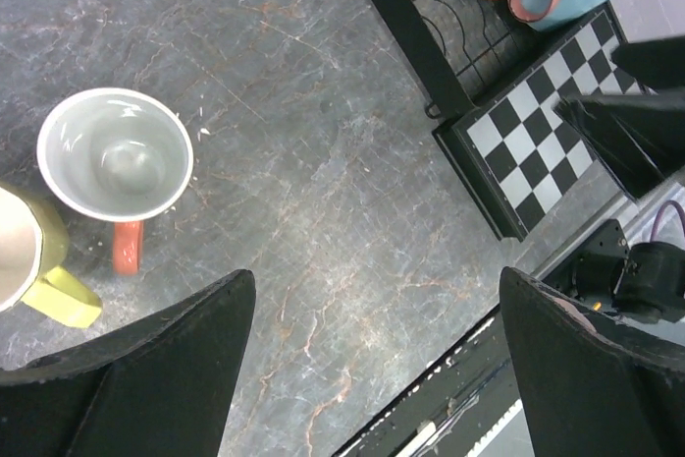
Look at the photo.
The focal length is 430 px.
> Suppose a check flags an error unless the yellow cup sits right of the gripper from the camera's view. Would the check pass?
no
> To set a cup down as far from the yellow cup as possible, which side of the image should it go on, right or left?
right
> Which way should a virtual pan shift the view, right or left, so that the orange mug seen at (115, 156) drifts toward the edge?
right
